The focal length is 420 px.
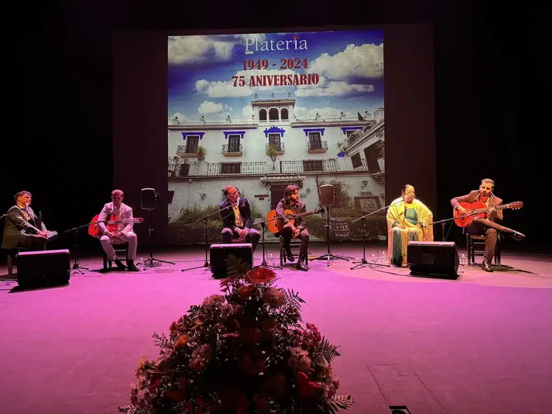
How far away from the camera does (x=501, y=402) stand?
6.36 feet

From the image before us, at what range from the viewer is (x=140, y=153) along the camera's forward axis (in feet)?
30.7

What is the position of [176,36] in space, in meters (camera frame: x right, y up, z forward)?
(-2.22, 3.80, 9.30)

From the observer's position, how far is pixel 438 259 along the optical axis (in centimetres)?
533

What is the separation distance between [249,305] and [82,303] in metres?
3.43

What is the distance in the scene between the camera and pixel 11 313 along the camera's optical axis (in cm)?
377

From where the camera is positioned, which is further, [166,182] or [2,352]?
[166,182]

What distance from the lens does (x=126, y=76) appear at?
366 inches

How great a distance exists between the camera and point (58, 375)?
233 centimetres

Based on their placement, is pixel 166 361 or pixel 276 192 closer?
pixel 166 361

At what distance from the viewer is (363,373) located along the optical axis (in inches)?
90.1

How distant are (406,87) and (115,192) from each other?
6507mm

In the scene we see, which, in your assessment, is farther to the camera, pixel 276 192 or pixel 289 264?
pixel 276 192

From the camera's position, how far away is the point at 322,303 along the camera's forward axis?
401cm

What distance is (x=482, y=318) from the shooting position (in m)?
3.37

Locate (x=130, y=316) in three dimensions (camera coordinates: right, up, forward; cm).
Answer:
(-126, -95, 360)

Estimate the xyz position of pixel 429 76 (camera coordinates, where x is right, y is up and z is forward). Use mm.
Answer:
(3385, 2886, 9203)

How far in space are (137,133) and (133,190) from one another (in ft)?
4.13

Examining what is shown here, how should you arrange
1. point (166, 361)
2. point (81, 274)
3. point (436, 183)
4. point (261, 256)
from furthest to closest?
1. point (436, 183)
2. point (261, 256)
3. point (81, 274)
4. point (166, 361)

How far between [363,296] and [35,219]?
4.95 metres

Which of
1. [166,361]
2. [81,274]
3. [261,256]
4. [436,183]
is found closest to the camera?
[166,361]

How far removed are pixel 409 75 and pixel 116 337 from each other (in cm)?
839

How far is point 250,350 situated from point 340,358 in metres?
1.43
